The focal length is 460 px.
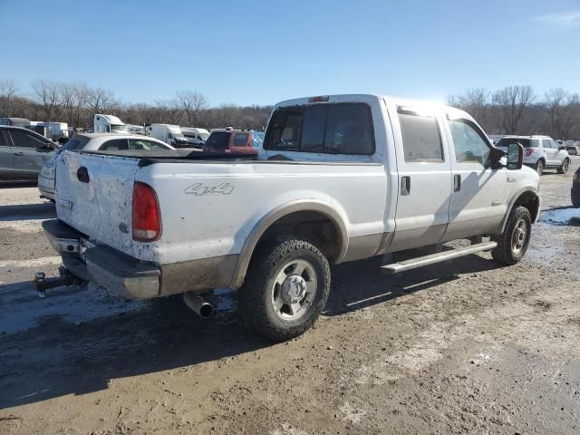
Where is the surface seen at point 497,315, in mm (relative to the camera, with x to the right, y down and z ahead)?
(2100, 997, 4664)

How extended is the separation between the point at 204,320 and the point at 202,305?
3.46ft

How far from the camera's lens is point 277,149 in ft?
18.3

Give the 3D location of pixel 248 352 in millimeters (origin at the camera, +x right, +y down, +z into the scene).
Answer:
(-333, 1095, 3717)

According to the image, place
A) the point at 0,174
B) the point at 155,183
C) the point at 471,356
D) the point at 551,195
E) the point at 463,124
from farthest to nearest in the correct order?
the point at 551,195, the point at 0,174, the point at 463,124, the point at 471,356, the point at 155,183

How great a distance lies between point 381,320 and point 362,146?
1726 mm

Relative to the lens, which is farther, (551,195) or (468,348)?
(551,195)

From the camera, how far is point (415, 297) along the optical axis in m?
5.14

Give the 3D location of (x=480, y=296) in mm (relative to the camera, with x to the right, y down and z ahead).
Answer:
(2164, 900, 5219)

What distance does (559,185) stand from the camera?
1875 centimetres

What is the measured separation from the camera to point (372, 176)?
4.20 meters

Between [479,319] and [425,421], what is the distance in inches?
78.5

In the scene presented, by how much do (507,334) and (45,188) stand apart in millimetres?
8183

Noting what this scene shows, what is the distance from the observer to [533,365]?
3654 mm

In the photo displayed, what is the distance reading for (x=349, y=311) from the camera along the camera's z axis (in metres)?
4.66

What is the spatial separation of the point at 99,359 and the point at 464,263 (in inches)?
200

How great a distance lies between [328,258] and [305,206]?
0.78 metres

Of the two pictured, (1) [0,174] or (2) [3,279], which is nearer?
(2) [3,279]

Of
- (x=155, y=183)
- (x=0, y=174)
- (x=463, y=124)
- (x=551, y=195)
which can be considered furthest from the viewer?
(x=551, y=195)

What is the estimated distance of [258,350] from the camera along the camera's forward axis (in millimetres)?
3770

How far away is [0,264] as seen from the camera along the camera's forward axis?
5.78 metres

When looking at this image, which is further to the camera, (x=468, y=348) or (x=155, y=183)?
(x=468, y=348)

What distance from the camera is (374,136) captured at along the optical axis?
452 centimetres
